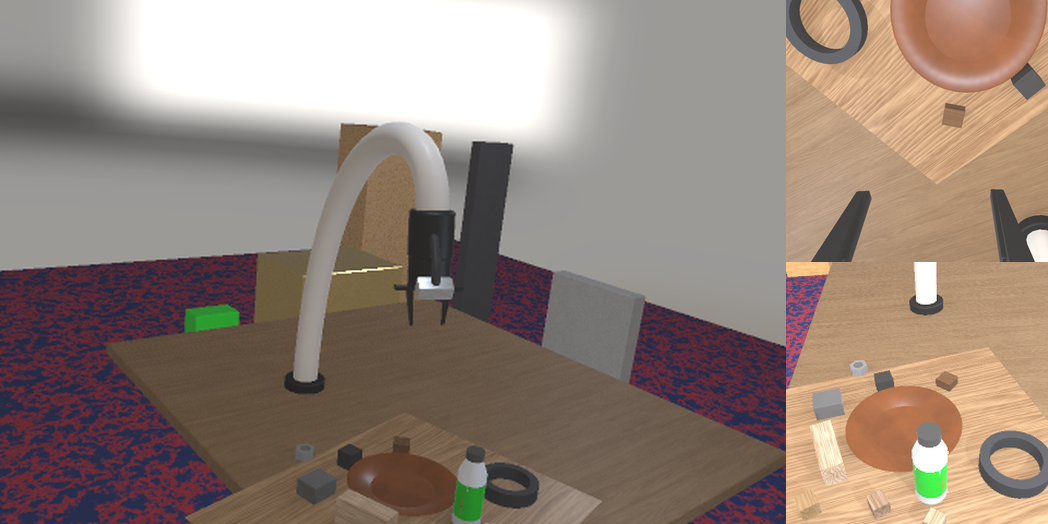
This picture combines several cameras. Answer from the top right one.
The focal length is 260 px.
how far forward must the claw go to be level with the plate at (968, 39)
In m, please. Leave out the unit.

0.284

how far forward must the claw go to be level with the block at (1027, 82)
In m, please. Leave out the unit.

0.250

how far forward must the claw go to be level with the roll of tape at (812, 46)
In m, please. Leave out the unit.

0.281

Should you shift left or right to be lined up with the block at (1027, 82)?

right

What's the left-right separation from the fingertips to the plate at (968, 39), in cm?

3.0 to the right

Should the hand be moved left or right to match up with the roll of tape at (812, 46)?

left

